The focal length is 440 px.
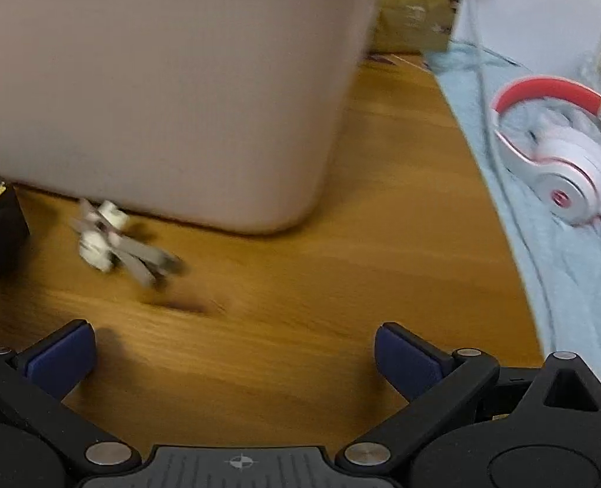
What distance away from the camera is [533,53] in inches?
20.44

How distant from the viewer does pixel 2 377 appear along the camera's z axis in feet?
0.226

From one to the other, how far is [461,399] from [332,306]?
0.337 ft

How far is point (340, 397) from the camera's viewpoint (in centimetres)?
14.9

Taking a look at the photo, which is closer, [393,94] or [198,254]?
[198,254]

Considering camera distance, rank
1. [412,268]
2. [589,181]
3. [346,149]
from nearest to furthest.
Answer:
[412,268] → [346,149] → [589,181]

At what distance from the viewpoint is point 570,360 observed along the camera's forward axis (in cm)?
8.5

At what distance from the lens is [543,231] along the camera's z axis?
1.158 feet

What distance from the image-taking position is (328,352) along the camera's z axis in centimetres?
16.1

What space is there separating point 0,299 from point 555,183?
1.344 ft

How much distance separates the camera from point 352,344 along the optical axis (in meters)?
0.165

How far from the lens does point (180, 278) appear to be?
0.571 feet

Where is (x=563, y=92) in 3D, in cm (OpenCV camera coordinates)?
(31.3, -16.9, 42.3)

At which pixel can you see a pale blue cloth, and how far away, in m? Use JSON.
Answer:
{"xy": [598, 282], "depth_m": 0.344}

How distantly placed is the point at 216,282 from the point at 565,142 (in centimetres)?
33.3

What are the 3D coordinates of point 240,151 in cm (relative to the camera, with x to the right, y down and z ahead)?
(-2.1, -3.2, 15.0)

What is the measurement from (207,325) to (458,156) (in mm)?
200

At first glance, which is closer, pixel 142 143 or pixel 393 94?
pixel 142 143
